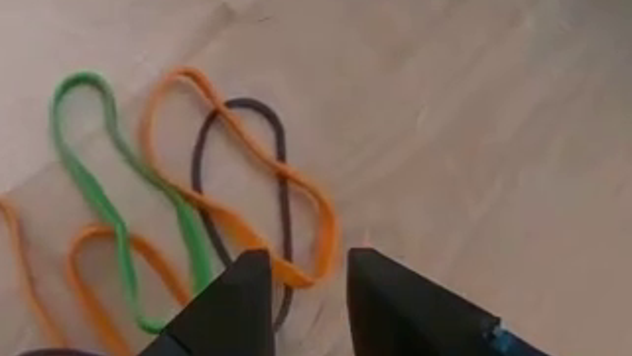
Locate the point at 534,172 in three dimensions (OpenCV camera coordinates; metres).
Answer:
(0.077, -0.002, 0.236)

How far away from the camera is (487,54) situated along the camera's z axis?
0.23m

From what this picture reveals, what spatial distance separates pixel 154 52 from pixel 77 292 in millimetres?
72

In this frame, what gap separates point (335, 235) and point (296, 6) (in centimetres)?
7.3

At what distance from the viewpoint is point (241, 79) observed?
19.4 cm

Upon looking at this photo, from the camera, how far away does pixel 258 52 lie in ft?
0.65

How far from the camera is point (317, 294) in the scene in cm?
19.8

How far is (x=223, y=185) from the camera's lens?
7.41 inches

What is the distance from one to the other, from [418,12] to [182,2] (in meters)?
0.08

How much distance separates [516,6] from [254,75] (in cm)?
10.6

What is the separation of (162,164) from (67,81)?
3.5 cm

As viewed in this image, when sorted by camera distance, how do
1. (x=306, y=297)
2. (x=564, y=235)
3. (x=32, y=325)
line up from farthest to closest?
(x=564, y=235) → (x=306, y=297) → (x=32, y=325)

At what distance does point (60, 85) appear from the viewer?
17.1cm

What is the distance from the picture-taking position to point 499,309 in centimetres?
22.4

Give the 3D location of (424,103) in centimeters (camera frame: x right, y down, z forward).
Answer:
(3.6, -2.5, 22.0)

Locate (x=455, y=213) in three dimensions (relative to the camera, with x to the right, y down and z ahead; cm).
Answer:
(4.6, 1.2, 22.1)

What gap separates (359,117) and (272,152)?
3.2cm

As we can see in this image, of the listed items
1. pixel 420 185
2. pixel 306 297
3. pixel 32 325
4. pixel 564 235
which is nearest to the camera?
pixel 32 325

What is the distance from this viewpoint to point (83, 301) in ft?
0.55

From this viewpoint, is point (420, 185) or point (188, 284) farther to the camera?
point (420, 185)

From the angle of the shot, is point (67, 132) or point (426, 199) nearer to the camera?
point (67, 132)

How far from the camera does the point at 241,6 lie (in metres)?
0.20

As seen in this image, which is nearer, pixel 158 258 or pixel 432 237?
pixel 158 258
